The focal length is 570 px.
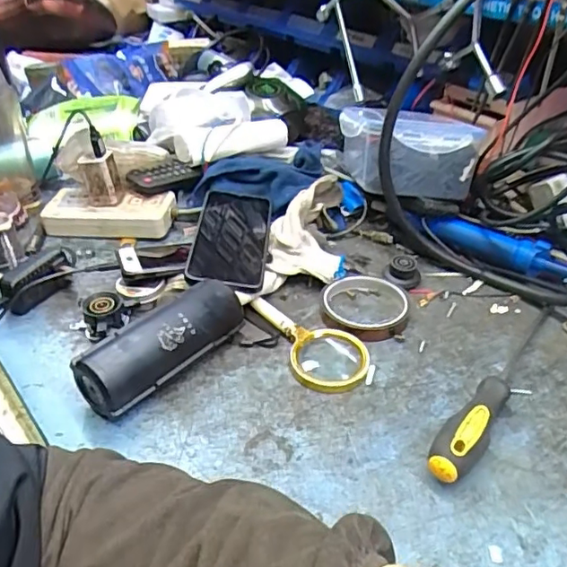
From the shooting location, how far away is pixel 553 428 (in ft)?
1.505

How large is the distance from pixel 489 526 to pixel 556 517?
0.049 m

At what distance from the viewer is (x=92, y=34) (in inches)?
45.59

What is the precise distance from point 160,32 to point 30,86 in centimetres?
31.5

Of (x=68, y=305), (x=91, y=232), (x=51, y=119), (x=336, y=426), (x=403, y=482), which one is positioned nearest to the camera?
(x=403, y=482)

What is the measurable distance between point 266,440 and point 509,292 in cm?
32.0

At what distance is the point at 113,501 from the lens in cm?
30.4

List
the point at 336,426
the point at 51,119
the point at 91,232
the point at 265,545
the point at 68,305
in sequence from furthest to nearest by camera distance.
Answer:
the point at 51,119 → the point at 91,232 → the point at 68,305 → the point at 336,426 → the point at 265,545

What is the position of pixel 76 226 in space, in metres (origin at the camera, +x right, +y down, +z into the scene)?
(-0.251, -0.069, 0.694)

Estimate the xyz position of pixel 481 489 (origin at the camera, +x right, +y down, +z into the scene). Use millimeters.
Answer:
(143, 149, 412)

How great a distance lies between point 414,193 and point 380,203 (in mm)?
55

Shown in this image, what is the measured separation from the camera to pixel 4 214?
0.621 meters

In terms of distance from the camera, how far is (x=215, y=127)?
761 mm

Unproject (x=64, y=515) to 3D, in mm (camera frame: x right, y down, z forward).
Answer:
(-115, 122, 300)

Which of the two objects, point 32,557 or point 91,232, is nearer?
point 32,557

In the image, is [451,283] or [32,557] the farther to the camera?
[451,283]

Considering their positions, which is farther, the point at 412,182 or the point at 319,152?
the point at 319,152

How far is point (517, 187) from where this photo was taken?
26.66 inches

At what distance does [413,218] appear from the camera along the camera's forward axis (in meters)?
0.685

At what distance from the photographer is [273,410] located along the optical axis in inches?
18.71

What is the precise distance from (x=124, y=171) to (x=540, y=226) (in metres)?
0.492

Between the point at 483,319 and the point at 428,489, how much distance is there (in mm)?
219

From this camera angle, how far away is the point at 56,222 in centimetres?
69.4
